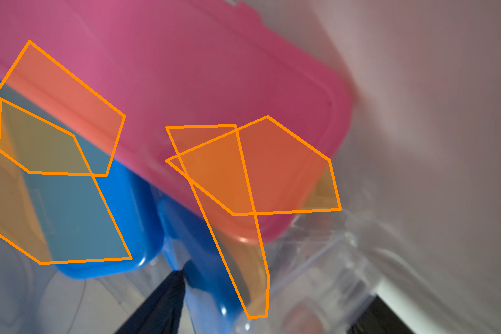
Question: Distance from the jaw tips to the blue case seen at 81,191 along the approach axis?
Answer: 0.9 cm.

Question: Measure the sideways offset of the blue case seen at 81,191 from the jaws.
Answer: Left by 7.0 cm.

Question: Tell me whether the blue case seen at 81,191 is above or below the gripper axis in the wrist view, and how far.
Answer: Up by 4.1 cm.

